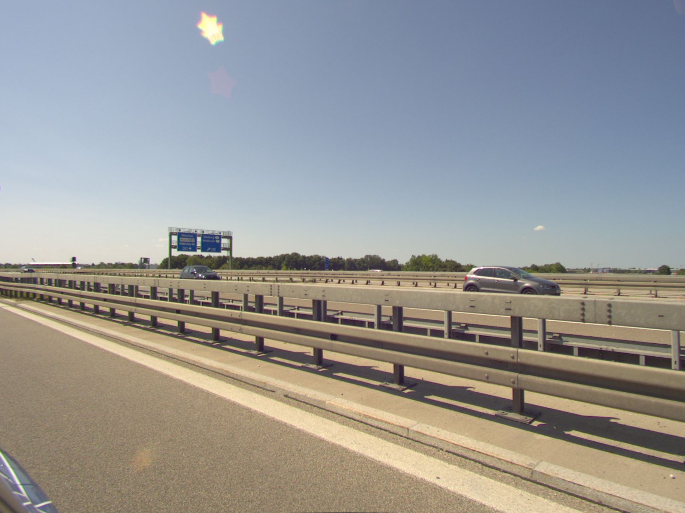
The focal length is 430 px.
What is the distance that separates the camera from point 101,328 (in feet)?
31.6

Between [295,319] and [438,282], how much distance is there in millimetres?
12108

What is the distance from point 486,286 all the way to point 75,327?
15.1 metres

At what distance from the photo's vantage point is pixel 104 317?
11761 mm

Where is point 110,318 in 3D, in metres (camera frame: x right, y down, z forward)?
(-6.00, 1.56, 11.15)

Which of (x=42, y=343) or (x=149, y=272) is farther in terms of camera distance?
(x=149, y=272)

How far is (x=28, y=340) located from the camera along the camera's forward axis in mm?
8685

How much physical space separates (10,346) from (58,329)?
2.12 meters

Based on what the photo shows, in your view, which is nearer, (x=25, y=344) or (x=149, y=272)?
(x=25, y=344)

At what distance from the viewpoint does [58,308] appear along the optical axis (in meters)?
14.4

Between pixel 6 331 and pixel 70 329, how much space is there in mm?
1502

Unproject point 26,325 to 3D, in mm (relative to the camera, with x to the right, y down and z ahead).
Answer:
(-8058, 1705, 11013)

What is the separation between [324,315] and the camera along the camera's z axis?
8040 millimetres

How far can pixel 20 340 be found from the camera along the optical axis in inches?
339

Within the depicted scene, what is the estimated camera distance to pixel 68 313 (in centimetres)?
1298

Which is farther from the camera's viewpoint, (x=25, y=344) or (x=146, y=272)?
(x=146, y=272)

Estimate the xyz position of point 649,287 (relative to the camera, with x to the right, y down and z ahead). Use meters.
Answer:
(12.73, 1.25, 17.55)

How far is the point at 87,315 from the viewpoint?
12.3m

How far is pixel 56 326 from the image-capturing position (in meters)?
10.5

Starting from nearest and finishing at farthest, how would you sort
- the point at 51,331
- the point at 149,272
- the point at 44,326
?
the point at 51,331, the point at 44,326, the point at 149,272

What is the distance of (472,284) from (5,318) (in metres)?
16.6

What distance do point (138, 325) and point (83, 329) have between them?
44.4 inches

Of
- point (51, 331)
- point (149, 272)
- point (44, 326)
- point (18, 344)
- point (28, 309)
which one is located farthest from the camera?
point (149, 272)
